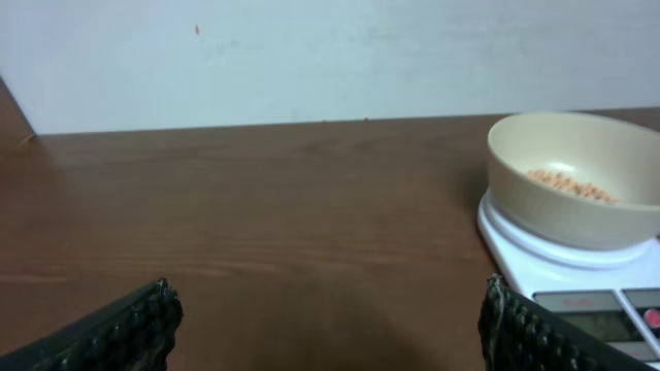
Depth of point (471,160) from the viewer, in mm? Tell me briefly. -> Point (471,160) lies at roughly 480 millimetres from the camera.
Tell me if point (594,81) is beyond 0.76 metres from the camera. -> No
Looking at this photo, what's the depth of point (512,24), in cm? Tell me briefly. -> The distance from the camera to point (512,24) is 51.6 centimetres.
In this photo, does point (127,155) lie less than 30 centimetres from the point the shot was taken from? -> No
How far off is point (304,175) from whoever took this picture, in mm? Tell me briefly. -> Seen from the camera, point (304,175) lies at a depth of 465 millimetres.
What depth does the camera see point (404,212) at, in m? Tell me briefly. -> The estimated depth of point (404,212) from the camera is 0.391 metres.
